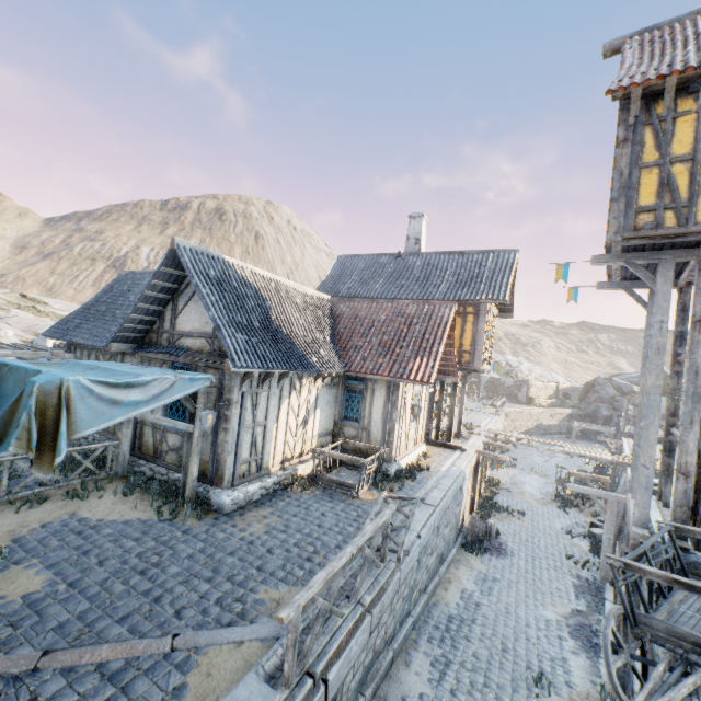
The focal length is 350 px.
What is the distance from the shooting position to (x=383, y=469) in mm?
11516

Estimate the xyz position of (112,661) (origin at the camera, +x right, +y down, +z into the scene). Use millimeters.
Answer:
(-2881, 3755, 4238)

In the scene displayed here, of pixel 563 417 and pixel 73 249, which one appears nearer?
pixel 563 417

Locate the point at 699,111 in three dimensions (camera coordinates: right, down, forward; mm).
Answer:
(6606, -4532, 6637)

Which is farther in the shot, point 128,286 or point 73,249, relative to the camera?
point 73,249

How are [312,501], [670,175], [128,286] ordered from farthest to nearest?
[128,286], [312,501], [670,175]

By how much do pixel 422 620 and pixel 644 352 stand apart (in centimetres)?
914

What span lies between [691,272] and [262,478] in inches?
455

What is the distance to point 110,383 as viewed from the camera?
634 cm

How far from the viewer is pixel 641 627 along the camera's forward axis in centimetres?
518

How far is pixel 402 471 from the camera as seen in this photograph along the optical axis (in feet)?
39.8

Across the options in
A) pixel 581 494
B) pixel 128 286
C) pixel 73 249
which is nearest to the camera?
pixel 128 286

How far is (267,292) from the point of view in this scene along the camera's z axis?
1138 cm

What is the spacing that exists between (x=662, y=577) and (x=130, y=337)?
12.6 metres

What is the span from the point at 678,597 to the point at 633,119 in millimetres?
8924

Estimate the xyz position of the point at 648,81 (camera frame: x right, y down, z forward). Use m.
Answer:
(5.82, -5.25, 6.84)

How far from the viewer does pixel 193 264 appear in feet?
29.3

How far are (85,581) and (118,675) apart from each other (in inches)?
81.1

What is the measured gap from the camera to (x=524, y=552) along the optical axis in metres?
14.3

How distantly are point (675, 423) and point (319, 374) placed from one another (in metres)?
9.83

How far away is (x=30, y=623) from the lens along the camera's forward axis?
15.2 feet

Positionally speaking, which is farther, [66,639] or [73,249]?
[73,249]

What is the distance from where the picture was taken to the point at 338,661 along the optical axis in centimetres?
458
